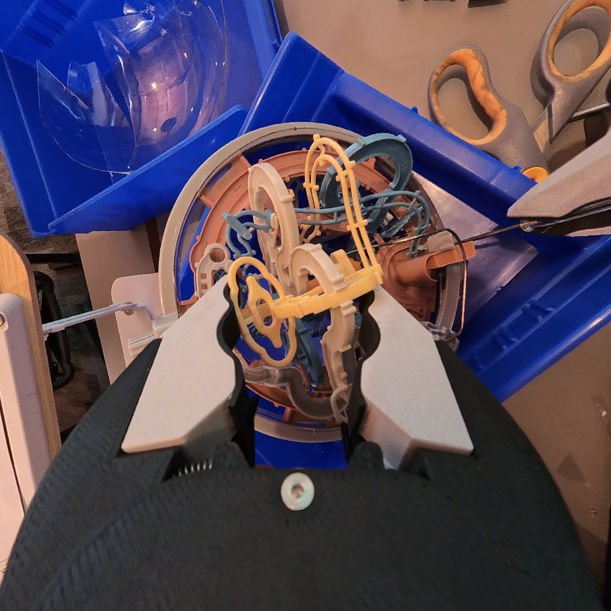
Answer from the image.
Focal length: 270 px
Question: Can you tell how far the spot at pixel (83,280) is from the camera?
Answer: Approx. 165.5 cm.

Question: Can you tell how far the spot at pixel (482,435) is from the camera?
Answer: Approx. 6.3 cm.

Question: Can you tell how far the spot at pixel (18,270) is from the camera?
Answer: Approx. 20.1 cm.

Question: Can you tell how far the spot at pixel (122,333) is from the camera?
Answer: Approx. 40.3 cm.

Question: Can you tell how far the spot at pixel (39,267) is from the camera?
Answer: Approx. 181.1 cm.

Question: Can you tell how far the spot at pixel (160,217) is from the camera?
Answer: Approx. 34.2 cm.

